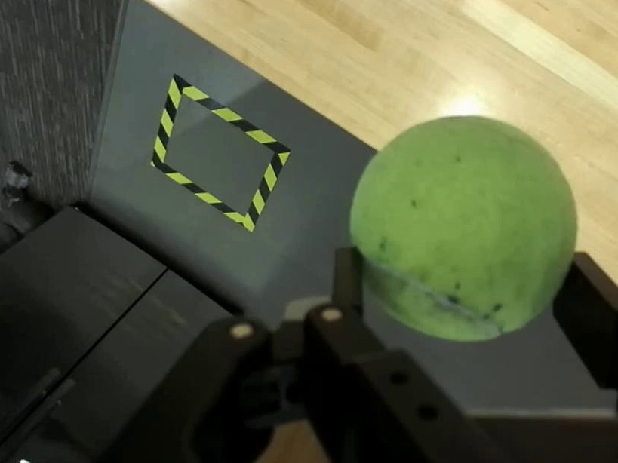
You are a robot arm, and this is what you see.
Depth comparison between point (x=206, y=343) and point (x=204, y=240): which is farther?
(A) point (x=204, y=240) (B) point (x=206, y=343)
Answer:
A
Which is nearer to the camera, would you say: point (x=241, y=267) or point (x=572, y=398)?
(A) point (x=572, y=398) (B) point (x=241, y=267)
Answer:
A
Where along the depth axis is point (x=202, y=35), counting from the camera?
(A) 118 cm (B) 225 cm (C) 61 cm (D) 32 cm
Answer:
C
